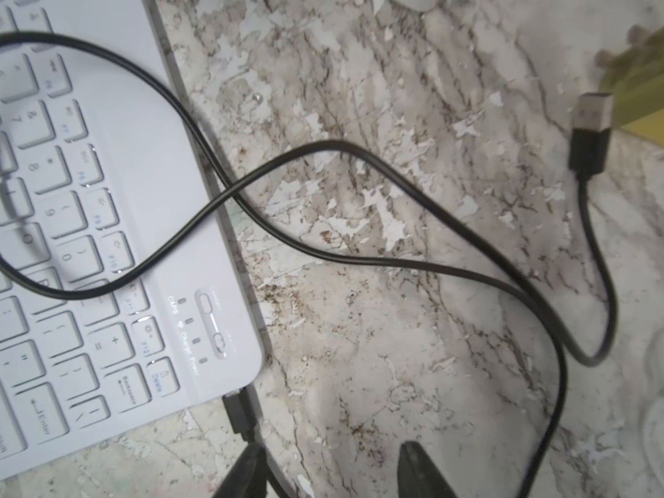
### How far is the fingertip position from the keyboard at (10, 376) (centimetres)? Tell me briefly.
12.9 centimeters, roughly.

